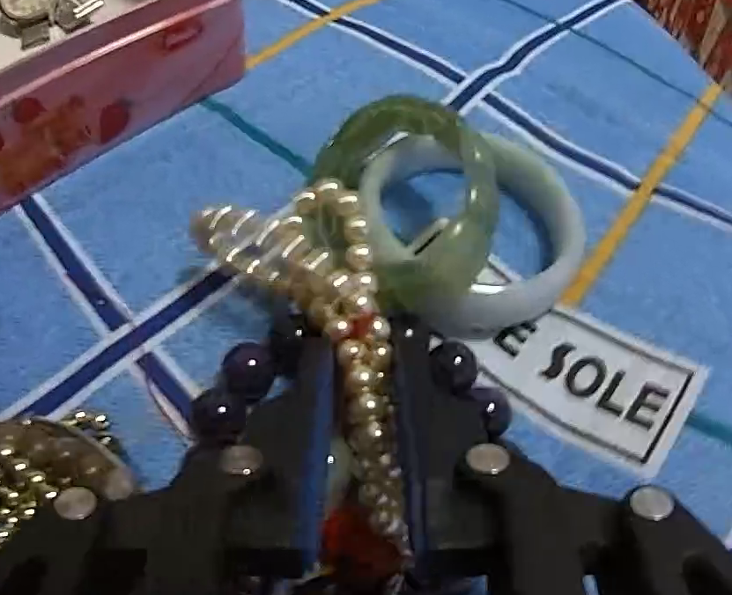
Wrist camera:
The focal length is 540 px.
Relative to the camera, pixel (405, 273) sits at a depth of 0.128 meters.
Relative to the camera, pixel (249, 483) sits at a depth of 0.075 meters.
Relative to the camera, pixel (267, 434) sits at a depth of 0.088 meters.
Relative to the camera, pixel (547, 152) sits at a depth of 0.182 meters.
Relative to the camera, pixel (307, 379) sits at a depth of 0.103 meters.
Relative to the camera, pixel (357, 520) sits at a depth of 0.109 meters.
